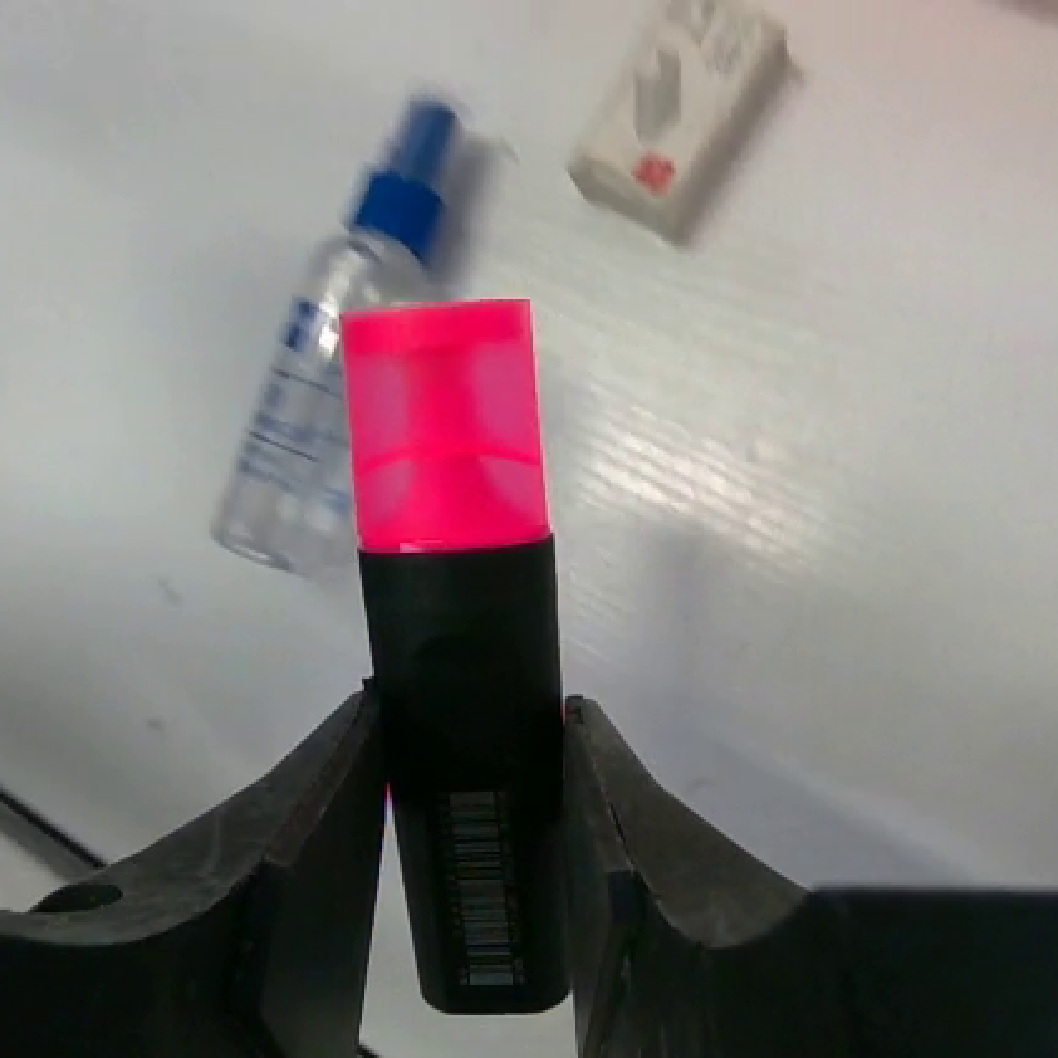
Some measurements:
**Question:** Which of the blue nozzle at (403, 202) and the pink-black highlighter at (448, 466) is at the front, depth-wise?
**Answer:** the pink-black highlighter

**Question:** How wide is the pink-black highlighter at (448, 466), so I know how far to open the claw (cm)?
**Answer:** 2.5cm

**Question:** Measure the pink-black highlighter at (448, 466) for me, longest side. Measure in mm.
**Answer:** 99mm

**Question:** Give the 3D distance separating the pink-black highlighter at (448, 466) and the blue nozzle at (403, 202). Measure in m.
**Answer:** 0.154m

